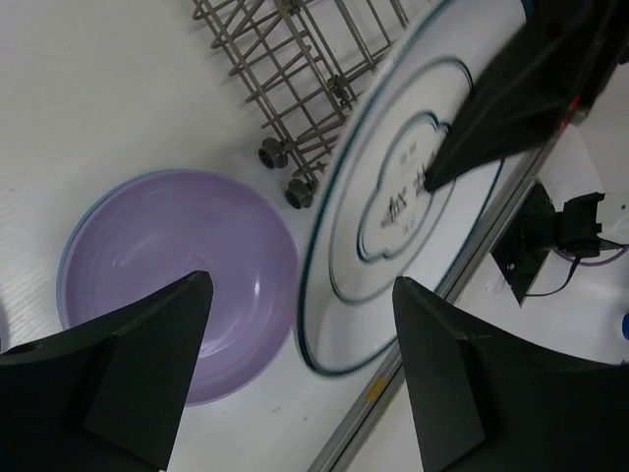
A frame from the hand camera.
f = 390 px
Checking the spot at x=120, y=39 against the spot at x=524, y=295, the one with less depth is the spot at x=120, y=39.
